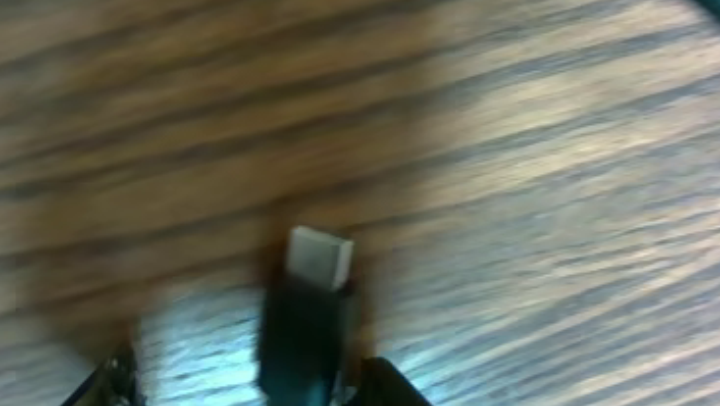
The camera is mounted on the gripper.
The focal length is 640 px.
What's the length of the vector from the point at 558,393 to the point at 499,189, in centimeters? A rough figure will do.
4 cm
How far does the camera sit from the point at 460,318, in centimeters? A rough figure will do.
10 cm
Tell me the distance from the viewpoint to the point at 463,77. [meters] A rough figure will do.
0.09 m
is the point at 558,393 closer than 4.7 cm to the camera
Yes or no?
no
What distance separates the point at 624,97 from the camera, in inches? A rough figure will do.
4 in
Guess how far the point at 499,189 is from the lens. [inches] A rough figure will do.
4 in
